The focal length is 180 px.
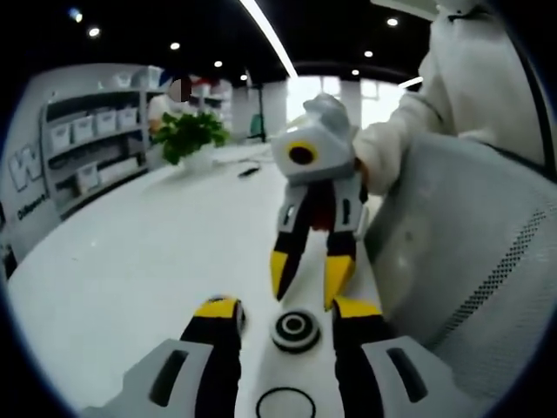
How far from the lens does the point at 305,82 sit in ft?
13.558

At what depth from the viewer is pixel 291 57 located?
11.059ft

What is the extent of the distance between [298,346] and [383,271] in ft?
0.549

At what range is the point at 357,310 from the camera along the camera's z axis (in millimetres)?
83

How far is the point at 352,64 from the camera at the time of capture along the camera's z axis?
10.503 ft

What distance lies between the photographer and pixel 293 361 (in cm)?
11.8

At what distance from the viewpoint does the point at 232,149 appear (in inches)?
59.39

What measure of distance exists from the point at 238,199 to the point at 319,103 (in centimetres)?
33.6

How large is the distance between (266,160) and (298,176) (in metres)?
0.743

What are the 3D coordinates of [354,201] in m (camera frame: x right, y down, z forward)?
(0.066, -0.011, 0.163)

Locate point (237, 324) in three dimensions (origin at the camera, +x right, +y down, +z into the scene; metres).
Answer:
(-0.024, 0.059, 0.083)

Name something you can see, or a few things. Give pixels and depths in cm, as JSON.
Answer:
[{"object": "plant", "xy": [187, 135], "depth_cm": 63.7}]

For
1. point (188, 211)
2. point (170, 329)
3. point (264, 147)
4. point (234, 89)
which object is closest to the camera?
point (170, 329)

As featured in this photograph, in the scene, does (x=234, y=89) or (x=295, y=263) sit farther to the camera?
(x=234, y=89)

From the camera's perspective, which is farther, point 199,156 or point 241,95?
point 241,95

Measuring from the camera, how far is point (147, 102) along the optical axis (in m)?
1.835

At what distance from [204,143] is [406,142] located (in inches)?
28.61

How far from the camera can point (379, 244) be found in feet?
0.837
